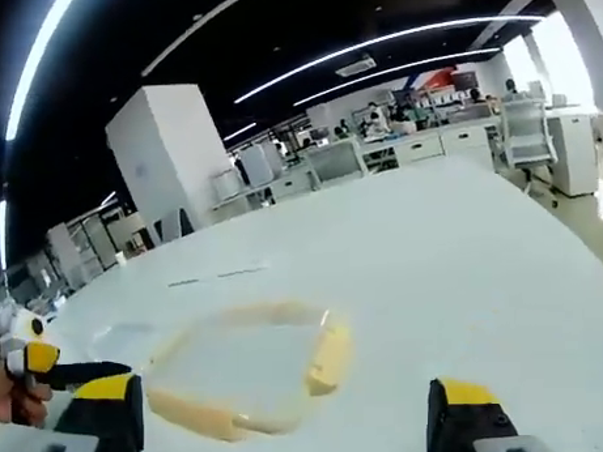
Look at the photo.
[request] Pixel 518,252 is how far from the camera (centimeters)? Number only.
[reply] 22.4
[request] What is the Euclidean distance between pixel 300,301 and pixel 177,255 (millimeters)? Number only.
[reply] 787
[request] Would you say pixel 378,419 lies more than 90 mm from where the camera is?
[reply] Yep
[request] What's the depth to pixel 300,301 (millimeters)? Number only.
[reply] 311
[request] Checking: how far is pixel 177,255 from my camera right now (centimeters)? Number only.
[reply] 94.9
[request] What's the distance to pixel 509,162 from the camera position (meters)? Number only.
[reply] 1.756
